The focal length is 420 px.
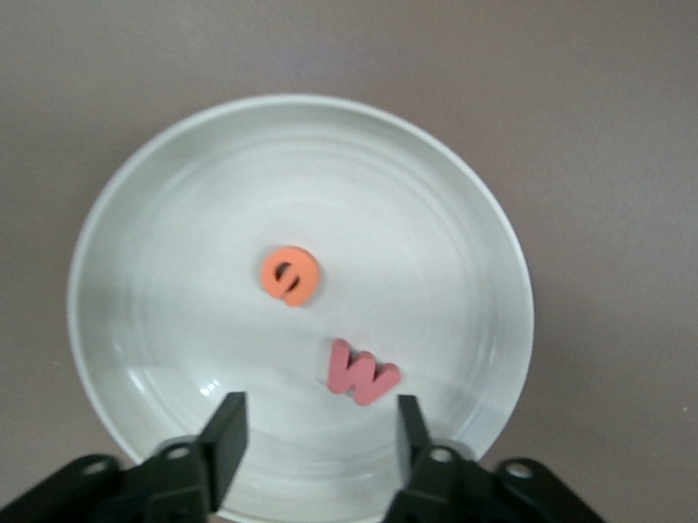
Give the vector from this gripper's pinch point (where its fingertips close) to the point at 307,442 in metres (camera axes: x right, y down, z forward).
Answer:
(-0.012, 0.032, 0.051)

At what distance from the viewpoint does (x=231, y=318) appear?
20.1 cm

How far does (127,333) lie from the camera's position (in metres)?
0.20

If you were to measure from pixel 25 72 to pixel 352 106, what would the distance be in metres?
0.15

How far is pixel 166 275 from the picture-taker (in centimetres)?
19.4

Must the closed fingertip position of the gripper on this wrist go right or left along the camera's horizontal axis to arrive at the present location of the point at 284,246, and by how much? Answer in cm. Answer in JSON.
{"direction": "left", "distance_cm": 2.0}

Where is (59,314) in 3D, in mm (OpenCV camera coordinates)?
(-147, 26, 210)

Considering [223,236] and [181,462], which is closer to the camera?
[181,462]

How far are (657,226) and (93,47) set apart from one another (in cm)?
26.6

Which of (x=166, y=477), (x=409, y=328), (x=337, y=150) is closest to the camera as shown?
(x=166, y=477)

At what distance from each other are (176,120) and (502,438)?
8.79 inches

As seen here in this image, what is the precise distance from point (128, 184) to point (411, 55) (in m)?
0.13

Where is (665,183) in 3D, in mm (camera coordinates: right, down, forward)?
(143, -36, 190)

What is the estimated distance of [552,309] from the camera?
0.20 metres

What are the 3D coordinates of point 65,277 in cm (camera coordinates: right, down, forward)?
(-14.1, 0.7, 20.6)

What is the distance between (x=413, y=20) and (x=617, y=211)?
0.413 feet

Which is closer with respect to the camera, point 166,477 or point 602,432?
point 166,477

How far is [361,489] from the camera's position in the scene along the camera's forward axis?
0.21 metres

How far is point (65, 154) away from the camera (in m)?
0.19

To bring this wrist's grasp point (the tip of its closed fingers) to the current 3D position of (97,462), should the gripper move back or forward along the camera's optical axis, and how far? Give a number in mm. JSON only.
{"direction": "back", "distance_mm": 55}

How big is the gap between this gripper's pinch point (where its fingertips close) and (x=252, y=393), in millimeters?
61

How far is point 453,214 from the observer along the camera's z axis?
0.593ft

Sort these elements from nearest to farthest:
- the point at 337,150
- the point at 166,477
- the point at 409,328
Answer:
the point at 166,477, the point at 337,150, the point at 409,328

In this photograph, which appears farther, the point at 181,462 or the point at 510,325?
the point at 510,325

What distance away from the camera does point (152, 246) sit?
188 millimetres

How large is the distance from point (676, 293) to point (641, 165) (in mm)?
65

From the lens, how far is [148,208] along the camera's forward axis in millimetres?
179
